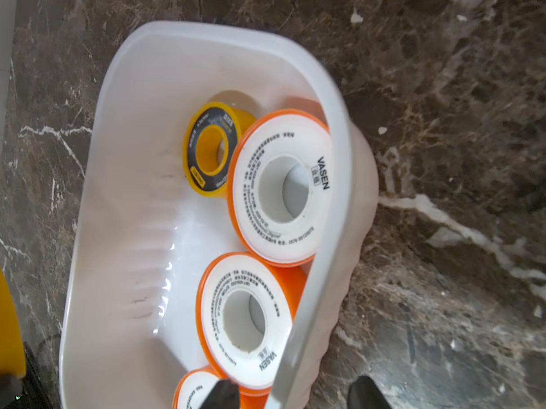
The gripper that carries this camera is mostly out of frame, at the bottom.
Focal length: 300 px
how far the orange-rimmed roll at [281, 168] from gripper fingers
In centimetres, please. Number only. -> 10
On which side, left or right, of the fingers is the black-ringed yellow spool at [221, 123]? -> left
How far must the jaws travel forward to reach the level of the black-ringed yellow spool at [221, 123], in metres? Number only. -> 0.12
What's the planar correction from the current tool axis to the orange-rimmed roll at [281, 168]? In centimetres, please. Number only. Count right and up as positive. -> -1, 4
